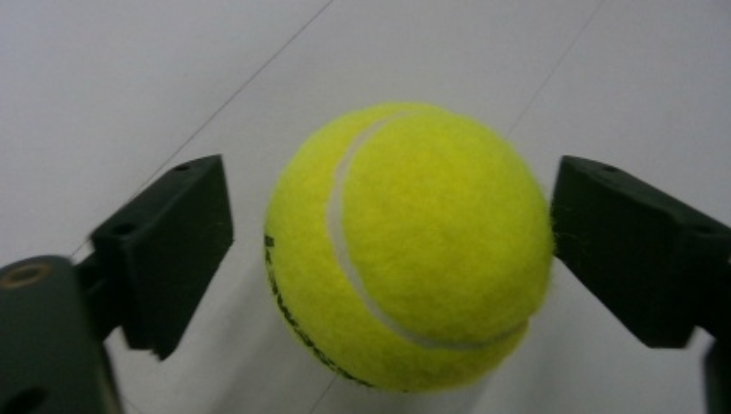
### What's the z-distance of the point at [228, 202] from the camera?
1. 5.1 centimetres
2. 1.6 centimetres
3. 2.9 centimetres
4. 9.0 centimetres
4

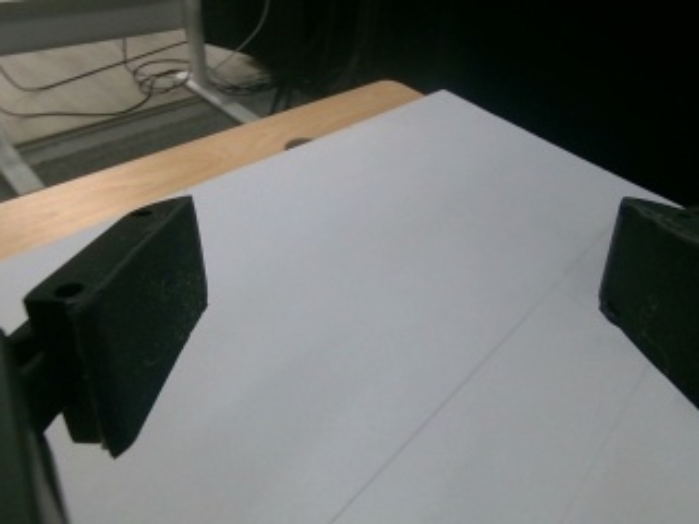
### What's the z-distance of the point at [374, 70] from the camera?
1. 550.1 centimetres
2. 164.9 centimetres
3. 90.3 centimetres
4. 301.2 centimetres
2

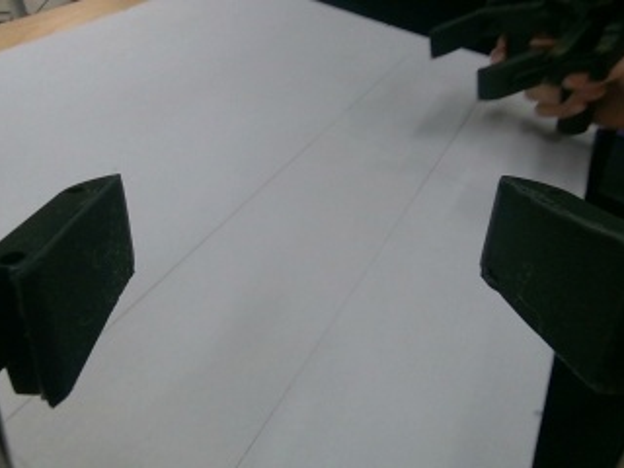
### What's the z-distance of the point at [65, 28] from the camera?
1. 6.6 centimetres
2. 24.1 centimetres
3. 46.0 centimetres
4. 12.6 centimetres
3

